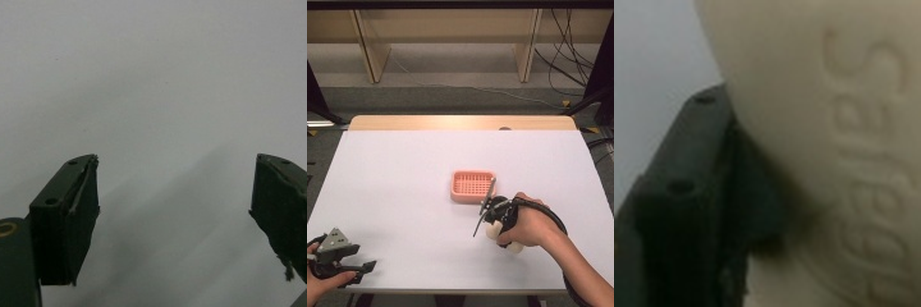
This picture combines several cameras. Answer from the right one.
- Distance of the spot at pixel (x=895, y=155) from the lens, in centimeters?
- ~7.6 centimeters
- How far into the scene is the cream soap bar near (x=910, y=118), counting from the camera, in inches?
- ~2.9 inches
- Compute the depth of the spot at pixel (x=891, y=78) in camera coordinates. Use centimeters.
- ~7.1 centimeters
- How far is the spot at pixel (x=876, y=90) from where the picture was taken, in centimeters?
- ~7.2 centimeters
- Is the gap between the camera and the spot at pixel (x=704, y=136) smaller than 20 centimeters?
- yep
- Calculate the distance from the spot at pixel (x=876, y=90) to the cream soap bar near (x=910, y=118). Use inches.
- ~0.2 inches
